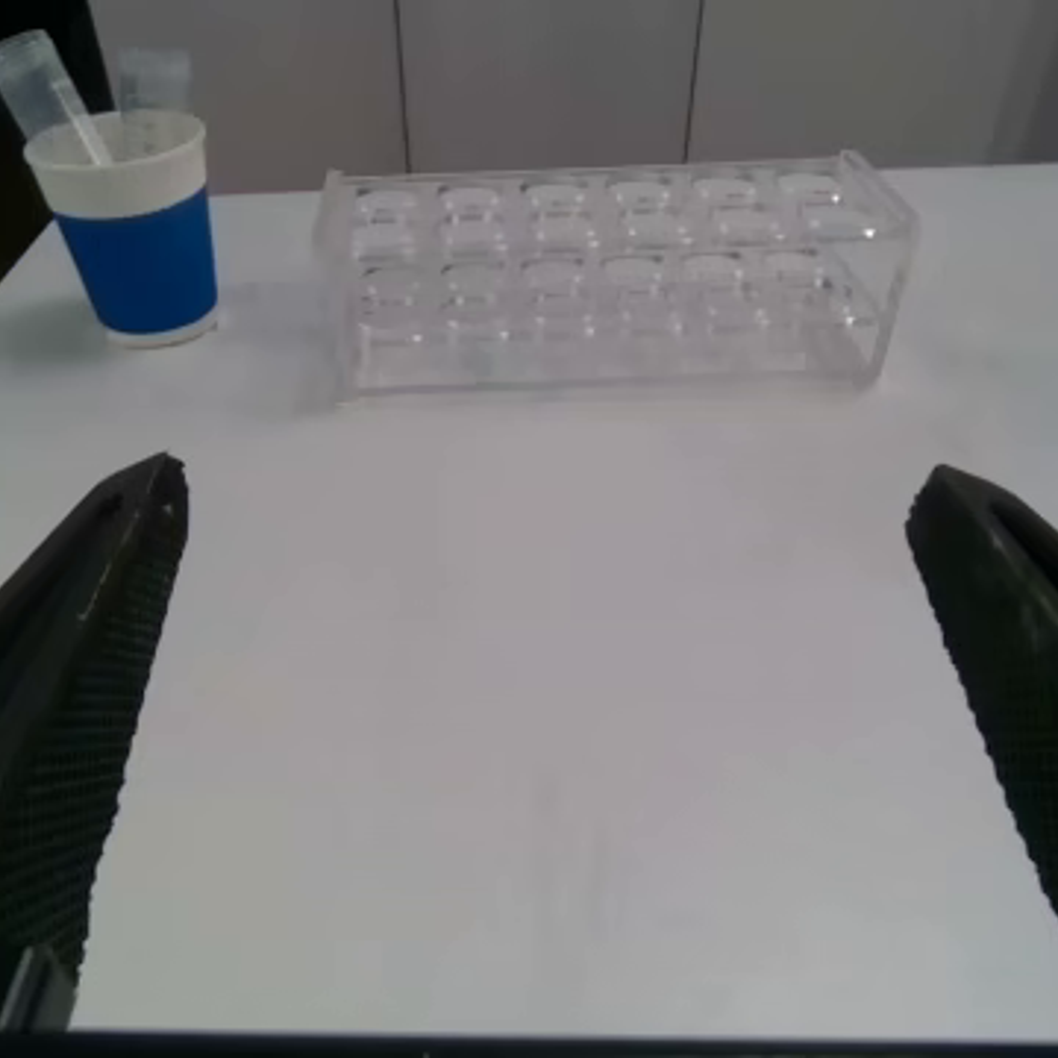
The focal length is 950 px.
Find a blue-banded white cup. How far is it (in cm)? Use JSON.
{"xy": [127, 204], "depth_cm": 40.6}
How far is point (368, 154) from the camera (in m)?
1.339
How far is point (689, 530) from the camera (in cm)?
34.3
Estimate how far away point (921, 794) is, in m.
0.259
